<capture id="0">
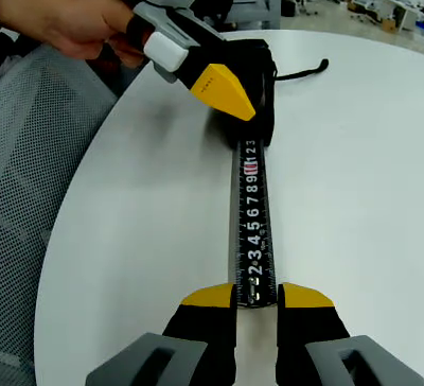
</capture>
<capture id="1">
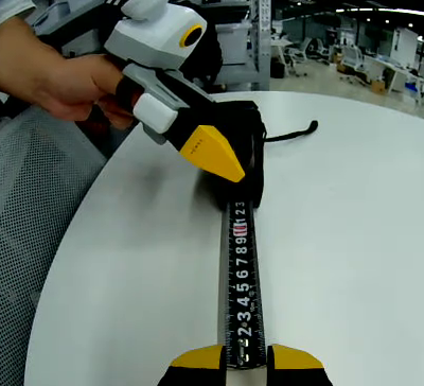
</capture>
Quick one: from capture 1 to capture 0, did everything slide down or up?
up
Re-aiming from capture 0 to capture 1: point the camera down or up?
up
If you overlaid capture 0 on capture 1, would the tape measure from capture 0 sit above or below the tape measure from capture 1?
above
